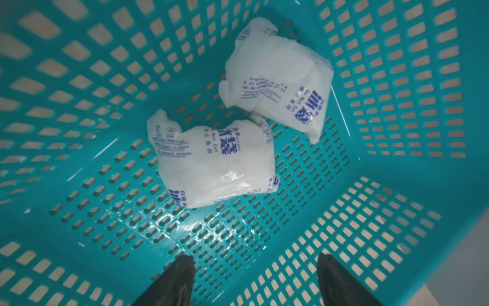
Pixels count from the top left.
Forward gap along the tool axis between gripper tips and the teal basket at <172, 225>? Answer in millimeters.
61 mm along the approach axis.
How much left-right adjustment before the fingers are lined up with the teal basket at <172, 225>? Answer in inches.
3.0 in to the left to line up with the teal basket at <172, 225>.
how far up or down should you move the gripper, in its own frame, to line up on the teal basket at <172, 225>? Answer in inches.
The gripper's vertical error to the teal basket at <172, 225>, expressed in its own frame, is 1.6 in down.
